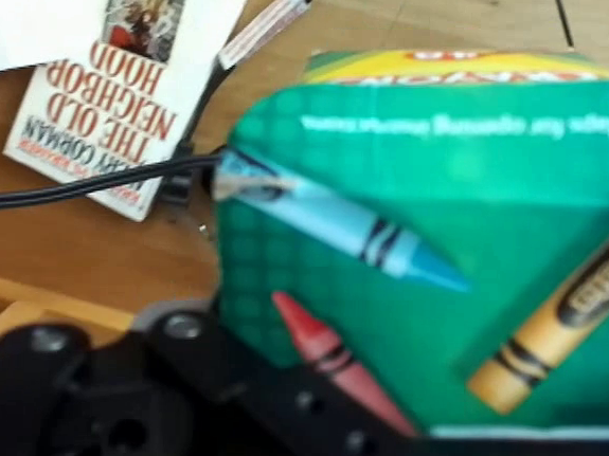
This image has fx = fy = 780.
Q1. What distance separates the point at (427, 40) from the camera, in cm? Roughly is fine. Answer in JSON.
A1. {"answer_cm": 49}

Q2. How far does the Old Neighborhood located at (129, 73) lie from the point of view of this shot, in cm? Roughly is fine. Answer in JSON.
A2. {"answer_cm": 51}

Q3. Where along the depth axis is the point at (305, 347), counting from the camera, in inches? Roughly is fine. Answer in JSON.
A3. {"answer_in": 4}

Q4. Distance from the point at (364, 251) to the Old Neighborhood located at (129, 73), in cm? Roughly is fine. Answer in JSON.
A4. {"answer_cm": 43}

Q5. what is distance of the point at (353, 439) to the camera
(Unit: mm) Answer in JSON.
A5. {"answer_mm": 88}

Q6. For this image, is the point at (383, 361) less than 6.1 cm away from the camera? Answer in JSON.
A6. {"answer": false}

